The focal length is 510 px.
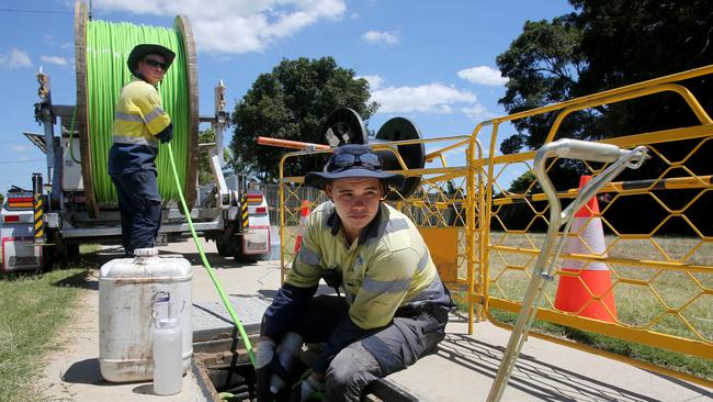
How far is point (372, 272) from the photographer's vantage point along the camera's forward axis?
98.9 inches

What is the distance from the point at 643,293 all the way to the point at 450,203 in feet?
9.55

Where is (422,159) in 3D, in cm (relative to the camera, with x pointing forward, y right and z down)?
(491, 64, -39)

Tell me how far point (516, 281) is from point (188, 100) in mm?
4617

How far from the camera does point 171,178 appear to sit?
6.25 metres

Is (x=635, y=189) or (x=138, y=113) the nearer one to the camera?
(x=635, y=189)

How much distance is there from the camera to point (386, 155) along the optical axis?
4.98 meters

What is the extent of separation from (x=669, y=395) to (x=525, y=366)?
0.72 m

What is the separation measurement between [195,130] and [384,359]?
4.45 meters

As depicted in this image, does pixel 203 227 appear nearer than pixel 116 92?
No

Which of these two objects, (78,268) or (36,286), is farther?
(78,268)

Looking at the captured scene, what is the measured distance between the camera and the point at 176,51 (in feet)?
20.7

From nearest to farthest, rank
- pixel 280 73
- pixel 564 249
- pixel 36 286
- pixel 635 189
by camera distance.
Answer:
pixel 635 189 → pixel 564 249 → pixel 36 286 → pixel 280 73

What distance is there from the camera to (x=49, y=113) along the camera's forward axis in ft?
22.4

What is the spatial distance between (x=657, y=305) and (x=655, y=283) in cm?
201

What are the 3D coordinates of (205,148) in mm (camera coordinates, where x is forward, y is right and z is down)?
(9008, -2647, -914)

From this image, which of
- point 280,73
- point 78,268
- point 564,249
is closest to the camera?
point 564,249

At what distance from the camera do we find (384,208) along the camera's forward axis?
2.80 m

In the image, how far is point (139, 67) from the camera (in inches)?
188

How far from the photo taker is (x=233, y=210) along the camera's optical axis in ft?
25.8

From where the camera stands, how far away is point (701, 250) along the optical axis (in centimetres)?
1062

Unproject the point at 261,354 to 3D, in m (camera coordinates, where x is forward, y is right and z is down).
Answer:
(2.83, -0.52, 0.84)

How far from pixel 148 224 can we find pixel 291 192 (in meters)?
1.60
